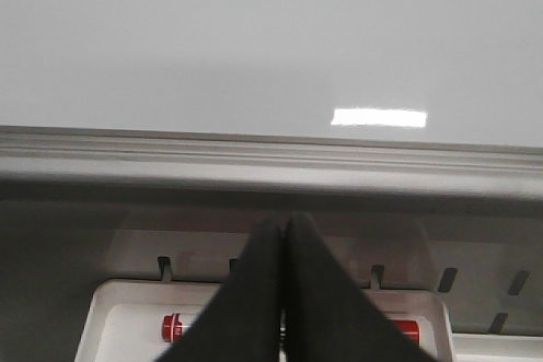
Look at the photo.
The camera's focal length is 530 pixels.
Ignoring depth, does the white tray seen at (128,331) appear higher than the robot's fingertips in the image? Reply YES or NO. NO.
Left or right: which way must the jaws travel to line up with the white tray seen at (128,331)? Left.
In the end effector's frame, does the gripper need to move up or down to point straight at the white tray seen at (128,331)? It's down in the gripper's frame.
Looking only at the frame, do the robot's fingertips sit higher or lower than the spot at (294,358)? The robot's fingertips are higher in the frame.
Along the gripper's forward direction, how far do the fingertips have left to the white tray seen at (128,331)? 14.8 centimetres ahead.
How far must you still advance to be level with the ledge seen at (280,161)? It's 8.2 centimetres.
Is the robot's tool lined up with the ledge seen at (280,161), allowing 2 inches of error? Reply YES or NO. YES
